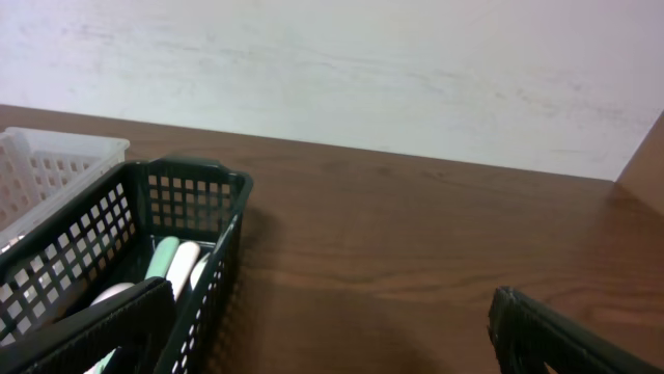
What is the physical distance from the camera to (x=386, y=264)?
36.7 cm

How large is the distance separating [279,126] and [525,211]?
1.400 feet

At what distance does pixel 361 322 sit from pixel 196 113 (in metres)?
0.477

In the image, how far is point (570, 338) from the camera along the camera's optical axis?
6.6 centimetres

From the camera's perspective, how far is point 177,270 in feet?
1.013

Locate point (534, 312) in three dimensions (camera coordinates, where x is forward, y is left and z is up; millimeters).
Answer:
(77, -47, -29)

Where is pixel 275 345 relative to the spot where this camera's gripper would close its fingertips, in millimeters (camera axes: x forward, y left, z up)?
(174, 43, -93)

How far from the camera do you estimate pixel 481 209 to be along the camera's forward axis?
49.5 cm

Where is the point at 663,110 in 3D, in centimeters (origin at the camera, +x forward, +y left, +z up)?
(57.9, -57.9, 12.9)

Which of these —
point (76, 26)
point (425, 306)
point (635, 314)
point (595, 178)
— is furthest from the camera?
point (595, 178)

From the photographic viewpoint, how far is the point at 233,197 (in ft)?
1.077

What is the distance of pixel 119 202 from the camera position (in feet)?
1.013

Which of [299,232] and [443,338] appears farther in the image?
[299,232]

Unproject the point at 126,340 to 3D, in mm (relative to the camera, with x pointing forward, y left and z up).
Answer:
(76, 46, -35)

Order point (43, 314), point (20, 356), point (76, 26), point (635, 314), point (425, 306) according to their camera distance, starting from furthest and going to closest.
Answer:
point (76, 26), point (635, 314), point (425, 306), point (43, 314), point (20, 356)

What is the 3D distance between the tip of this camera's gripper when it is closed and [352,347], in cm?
20.7

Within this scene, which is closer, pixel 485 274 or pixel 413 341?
pixel 413 341

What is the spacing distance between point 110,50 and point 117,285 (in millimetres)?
439

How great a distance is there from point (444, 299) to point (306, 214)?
0.189 m

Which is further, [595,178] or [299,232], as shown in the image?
[595,178]

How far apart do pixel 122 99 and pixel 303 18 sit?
35.1 cm

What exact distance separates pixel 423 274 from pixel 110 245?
1.001 ft

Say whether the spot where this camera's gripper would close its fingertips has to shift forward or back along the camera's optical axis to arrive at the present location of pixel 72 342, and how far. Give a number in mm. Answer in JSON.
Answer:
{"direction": "back", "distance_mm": 33}

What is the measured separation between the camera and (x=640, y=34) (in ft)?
1.710

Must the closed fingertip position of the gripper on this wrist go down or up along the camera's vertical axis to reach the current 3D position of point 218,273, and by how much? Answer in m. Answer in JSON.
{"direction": "down", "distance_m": 0.035}

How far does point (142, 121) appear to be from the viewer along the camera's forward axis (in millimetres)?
615

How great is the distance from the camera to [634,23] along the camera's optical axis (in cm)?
51.3
